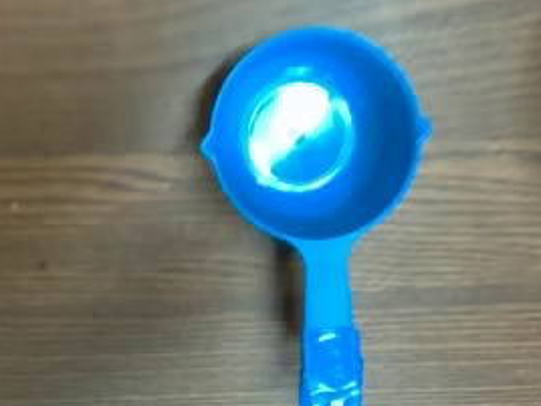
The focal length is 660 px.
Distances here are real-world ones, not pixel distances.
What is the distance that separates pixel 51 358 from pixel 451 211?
0.208 meters

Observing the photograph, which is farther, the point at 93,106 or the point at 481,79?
the point at 481,79

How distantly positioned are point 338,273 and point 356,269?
0.176 feet

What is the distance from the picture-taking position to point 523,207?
0.333m

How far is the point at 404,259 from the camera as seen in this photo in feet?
1.078

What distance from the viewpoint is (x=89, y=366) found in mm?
315

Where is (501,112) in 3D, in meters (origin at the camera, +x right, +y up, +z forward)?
(0.111, 0.044, 0.326)

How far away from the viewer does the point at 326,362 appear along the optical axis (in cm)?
27.5

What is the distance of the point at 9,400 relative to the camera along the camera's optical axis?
0.312m

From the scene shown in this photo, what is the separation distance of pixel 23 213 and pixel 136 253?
5.7 cm

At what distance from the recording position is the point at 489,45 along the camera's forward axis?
0.321 m

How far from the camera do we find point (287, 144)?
0.310 meters

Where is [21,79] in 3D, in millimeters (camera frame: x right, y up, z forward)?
(-116, 57, 296)

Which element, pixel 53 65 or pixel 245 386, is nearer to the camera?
pixel 53 65

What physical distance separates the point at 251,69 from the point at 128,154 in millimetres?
76

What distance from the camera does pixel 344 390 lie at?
0.277 meters

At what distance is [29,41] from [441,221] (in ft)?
0.702

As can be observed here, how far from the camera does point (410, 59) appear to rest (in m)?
0.317

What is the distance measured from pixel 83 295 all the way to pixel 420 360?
0.170 m

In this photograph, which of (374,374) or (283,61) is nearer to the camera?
(283,61)

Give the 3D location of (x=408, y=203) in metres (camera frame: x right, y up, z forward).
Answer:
(0.067, 0.000, 0.325)
